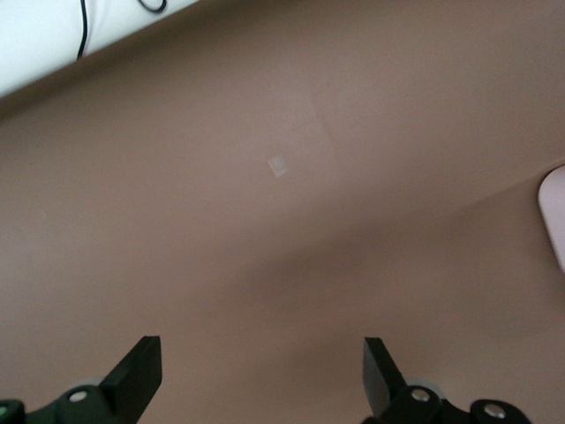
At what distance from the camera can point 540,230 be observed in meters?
0.486

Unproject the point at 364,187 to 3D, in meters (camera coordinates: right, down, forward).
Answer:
(0.114, -0.041, 0.497)

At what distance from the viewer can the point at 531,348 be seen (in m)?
0.510

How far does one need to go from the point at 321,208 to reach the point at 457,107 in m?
0.236

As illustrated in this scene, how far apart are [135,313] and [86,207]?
182mm

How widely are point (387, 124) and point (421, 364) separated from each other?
367 mm

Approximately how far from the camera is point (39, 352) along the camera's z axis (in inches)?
22.22

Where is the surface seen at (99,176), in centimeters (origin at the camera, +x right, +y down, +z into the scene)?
(-28.4, -6.0, 51.9)

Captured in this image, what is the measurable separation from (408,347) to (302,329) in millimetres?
165

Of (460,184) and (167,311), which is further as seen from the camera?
(167,311)

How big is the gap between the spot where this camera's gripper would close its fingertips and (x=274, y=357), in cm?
41.1

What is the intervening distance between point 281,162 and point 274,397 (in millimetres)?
376

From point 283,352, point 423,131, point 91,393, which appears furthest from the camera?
point 283,352

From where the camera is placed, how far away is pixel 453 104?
47.4 cm

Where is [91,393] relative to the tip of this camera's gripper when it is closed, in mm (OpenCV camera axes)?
(-49, -8, -61)

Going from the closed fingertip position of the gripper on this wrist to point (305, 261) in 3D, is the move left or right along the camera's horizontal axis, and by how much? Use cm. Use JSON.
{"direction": "right", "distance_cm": 4.1}

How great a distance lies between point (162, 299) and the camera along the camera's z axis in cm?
53.6

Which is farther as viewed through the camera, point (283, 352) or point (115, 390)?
point (283, 352)

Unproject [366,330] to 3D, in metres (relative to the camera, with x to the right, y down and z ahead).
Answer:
(0.125, 0.176, 0.524)

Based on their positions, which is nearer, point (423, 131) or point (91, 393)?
point (91, 393)

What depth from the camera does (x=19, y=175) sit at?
1.723 ft

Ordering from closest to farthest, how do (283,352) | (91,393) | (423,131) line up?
(91,393) < (423,131) < (283,352)

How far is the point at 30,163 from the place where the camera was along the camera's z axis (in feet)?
1.714

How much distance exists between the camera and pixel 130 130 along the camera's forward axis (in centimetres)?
50.9

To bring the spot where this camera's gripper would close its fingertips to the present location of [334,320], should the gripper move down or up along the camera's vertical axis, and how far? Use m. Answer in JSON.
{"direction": "down", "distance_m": 0.098}

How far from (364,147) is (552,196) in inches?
10.53

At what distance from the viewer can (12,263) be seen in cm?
54.4
